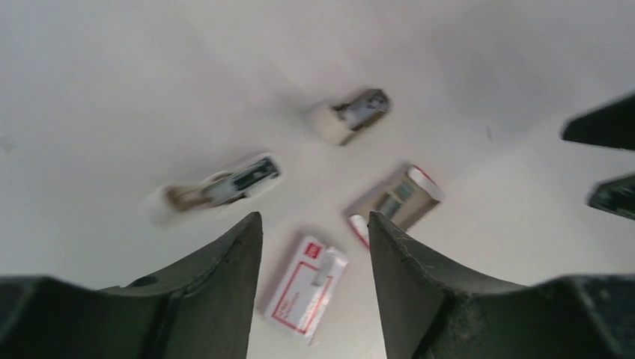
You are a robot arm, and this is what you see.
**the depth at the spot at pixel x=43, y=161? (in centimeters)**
Roughly 23.0 cm.

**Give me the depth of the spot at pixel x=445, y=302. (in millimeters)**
I'd say 60 mm.

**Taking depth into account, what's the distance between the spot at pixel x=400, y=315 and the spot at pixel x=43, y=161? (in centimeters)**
They're about 26.7 cm apart.

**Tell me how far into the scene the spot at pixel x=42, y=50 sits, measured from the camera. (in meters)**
I'd say 0.249 m.

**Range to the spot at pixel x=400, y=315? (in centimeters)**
Around 9.2 cm.

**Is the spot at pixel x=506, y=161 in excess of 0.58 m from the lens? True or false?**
false

